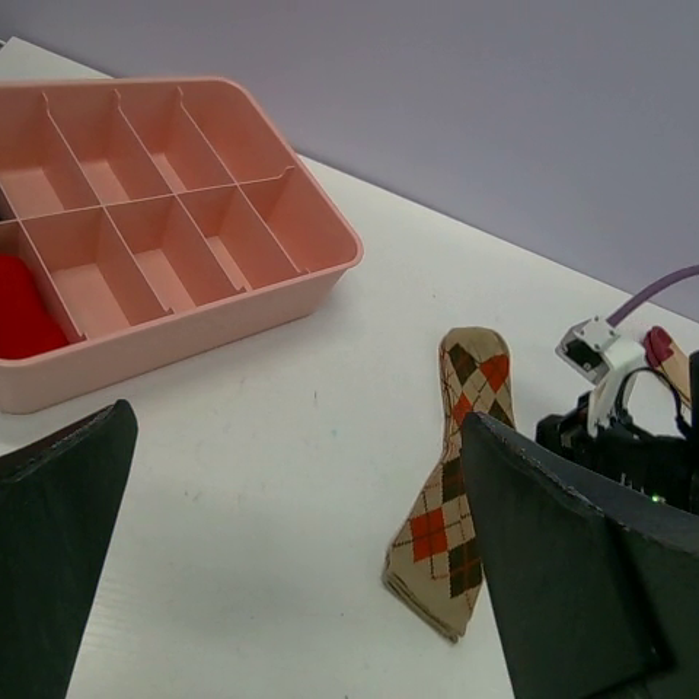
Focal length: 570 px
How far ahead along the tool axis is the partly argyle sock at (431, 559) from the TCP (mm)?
76
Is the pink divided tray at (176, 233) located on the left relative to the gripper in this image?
Yes.
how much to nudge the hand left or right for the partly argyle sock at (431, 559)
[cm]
right 9.2
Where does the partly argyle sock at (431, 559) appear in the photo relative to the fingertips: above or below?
Below.
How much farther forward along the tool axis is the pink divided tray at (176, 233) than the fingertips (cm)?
28.8
